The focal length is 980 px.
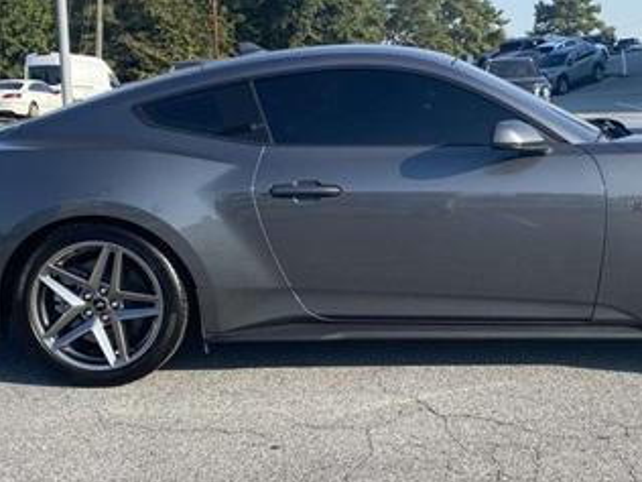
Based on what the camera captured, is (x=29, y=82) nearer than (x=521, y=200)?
No

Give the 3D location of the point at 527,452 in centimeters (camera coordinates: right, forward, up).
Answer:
(76, 357, -78)

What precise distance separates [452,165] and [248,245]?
37.1 inches

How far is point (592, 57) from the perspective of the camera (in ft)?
124

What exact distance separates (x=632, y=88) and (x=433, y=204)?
33.6m

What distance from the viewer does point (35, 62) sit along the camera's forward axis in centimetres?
3717

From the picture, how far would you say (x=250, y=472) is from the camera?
3545mm

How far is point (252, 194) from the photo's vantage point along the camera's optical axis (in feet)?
14.0

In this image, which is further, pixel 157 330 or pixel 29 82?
pixel 29 82

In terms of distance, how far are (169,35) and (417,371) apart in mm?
51307

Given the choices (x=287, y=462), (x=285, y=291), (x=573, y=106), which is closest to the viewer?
(x=287, y=462)

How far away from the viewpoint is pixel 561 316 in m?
4.21

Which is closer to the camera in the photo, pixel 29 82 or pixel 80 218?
pixel 80 218

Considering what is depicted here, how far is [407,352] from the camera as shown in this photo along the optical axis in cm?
475

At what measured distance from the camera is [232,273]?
4.32 m

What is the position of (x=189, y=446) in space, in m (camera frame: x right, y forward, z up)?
(-0.49, 3.81, -0.78)

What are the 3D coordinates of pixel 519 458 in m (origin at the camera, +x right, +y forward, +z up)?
(0.72, 3.52, -0.79)

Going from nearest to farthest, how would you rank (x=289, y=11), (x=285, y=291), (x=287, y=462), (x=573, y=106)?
(x=287, y=462), (x=285, y=291), (x=573, y=106), (x=289, y=11)

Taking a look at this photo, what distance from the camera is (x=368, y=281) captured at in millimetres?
4266

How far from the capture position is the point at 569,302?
13.7 feet

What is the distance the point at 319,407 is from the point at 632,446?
4.19ft

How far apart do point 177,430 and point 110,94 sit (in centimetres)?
163

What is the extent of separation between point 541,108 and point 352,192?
946 mm
